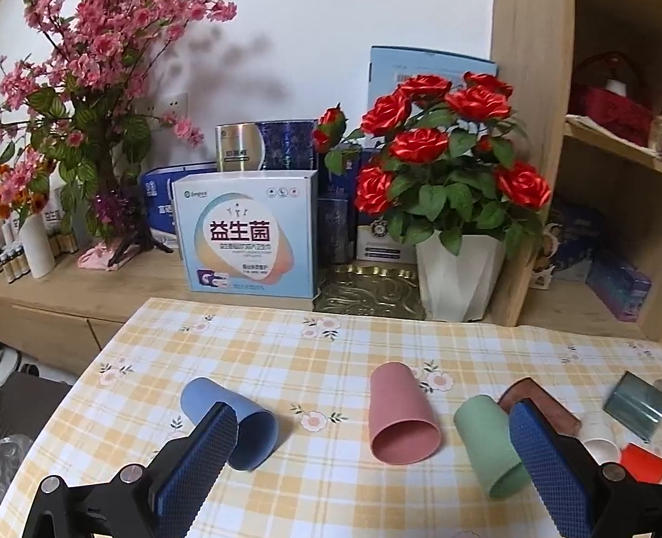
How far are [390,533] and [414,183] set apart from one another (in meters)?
0.395

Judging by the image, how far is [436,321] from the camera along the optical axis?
0.538 meters

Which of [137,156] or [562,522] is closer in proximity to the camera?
[562,522]

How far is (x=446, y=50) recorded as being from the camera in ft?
2.093

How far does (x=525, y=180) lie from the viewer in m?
0.369

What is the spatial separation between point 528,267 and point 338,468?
0.399 metres

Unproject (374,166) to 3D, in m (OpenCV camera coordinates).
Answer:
(0.061, -0.151, 0.474)

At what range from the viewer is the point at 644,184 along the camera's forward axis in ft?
1.769

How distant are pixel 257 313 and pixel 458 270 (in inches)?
13.29

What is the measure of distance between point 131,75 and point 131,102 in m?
0.114

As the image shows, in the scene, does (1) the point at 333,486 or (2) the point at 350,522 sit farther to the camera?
(1) the point at 333,486

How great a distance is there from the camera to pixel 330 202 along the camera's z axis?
701mm

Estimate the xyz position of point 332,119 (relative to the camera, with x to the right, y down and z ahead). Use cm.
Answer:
(-0.3, -23.8, 49.9)

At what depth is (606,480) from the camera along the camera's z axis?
48mm

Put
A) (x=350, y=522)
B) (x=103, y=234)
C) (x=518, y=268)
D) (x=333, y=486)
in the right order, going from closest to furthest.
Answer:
(x=350, y=522)
(x=333, y=486)
(x=518, y=268)
(x=103, y=234)

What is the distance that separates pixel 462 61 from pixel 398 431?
700 mm

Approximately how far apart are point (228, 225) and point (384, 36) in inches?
21.88

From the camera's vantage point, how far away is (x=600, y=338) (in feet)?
1.581

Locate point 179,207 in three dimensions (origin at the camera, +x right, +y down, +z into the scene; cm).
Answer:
(-29.3, -12.3, 59.8)

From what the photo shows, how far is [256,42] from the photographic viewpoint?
2.292ft

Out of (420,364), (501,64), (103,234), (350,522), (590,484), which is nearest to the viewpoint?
(590,484)

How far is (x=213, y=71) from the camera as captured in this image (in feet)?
2.445

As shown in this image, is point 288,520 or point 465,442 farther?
point 465,442
